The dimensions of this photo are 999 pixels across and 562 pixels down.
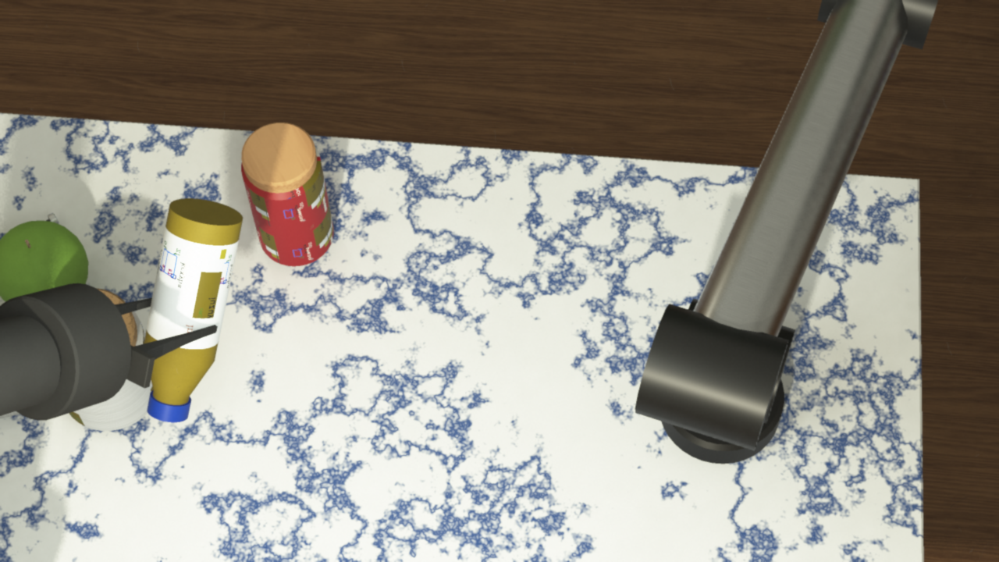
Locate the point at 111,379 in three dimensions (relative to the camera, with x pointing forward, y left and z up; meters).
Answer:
(1.217, 0.251, -0.064)

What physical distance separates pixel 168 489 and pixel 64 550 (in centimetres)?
9.4

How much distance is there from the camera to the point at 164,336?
4.310ft

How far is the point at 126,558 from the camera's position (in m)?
1.492

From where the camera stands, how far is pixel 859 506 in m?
1.503

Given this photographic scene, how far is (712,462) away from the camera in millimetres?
1517

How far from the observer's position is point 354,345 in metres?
1.576

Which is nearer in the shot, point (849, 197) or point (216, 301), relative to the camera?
point (216, 301)

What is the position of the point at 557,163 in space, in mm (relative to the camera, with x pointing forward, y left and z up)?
(1655, -51, 103)

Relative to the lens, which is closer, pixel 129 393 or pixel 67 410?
pixel 67 410

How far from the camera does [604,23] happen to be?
2.490 meters

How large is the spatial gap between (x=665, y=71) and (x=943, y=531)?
2.294 ft

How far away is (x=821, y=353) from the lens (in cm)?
156.6

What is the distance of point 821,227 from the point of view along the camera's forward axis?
1306 millimetres

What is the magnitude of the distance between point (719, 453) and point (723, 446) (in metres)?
0.010

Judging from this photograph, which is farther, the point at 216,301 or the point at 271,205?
the point at 271,205

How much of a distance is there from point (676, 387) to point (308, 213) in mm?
439
